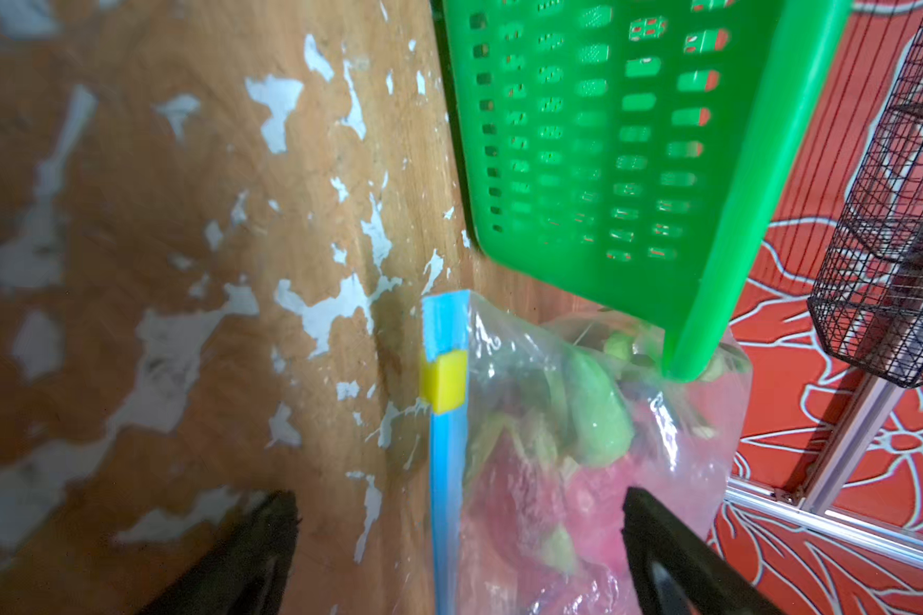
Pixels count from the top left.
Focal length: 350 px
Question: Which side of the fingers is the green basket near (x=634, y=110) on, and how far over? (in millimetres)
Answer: 49 millimetres to the right

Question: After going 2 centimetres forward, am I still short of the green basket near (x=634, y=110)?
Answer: Yes

